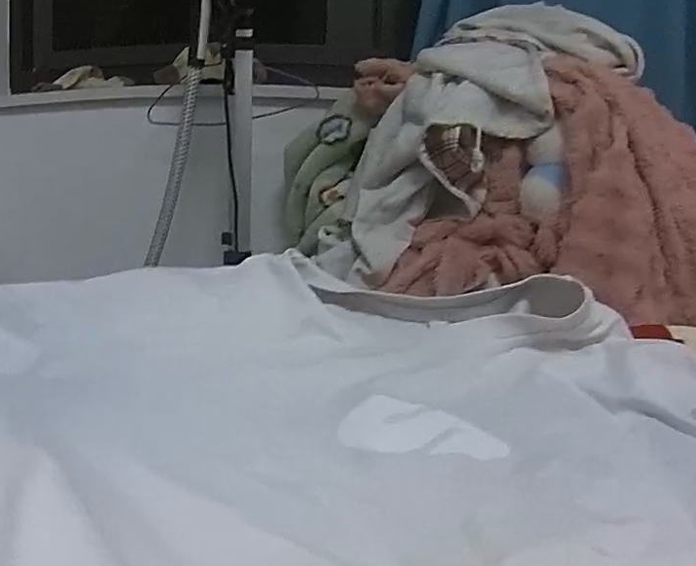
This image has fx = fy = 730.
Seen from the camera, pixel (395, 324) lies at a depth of 54 cm.
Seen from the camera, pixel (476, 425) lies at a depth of 42 cm.
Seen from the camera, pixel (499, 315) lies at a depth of 56 cm.
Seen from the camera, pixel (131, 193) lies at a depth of 164 cm.
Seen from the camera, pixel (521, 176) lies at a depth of 120 cm.
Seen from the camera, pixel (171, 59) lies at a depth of 168 cm.
